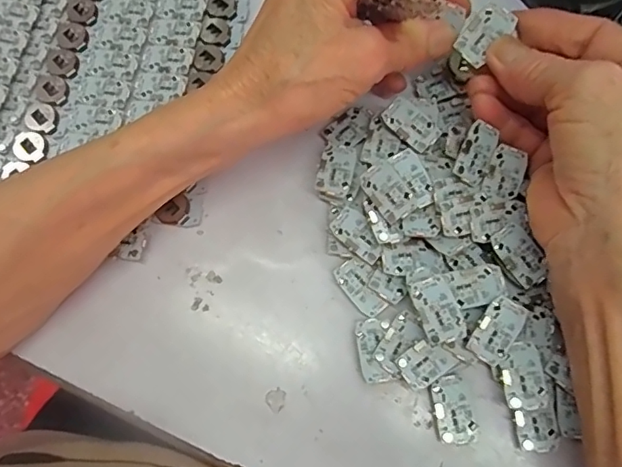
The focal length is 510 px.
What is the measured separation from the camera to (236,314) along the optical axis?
10.07 inches

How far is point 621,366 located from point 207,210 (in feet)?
0.645

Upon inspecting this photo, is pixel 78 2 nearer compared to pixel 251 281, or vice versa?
pixel 251 281

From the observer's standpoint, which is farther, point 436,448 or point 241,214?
point 241,214

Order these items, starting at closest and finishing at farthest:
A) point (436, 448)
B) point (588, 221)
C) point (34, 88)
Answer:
1. point (588, 221)
2. point (436, 448)
3. point (34, 88)

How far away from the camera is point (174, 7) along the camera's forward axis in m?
0.300

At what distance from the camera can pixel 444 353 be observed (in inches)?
9.25

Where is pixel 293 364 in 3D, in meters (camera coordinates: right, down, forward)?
(-0.009, 0.063, 0.247)

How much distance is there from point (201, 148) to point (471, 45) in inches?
5.31

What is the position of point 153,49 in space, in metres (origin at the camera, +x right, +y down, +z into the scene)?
(-0.091, -0.106, 0.293)

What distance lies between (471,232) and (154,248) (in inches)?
6.25

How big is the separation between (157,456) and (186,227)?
0.207m

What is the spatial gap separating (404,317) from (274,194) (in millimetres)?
93

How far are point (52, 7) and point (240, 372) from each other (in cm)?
24.3

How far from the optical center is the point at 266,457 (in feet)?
0.772

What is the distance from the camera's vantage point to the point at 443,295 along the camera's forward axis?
232 mm

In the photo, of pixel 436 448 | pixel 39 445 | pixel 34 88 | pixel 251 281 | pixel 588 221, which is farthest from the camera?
pixel 39 445

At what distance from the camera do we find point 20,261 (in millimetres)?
220

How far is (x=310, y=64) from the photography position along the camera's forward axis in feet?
0.688

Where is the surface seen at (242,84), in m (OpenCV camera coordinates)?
(-0.029, -0.063, 0.217)

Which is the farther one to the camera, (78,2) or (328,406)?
(78,2)

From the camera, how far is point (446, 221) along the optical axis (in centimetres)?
24.0

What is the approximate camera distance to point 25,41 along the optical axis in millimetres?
295
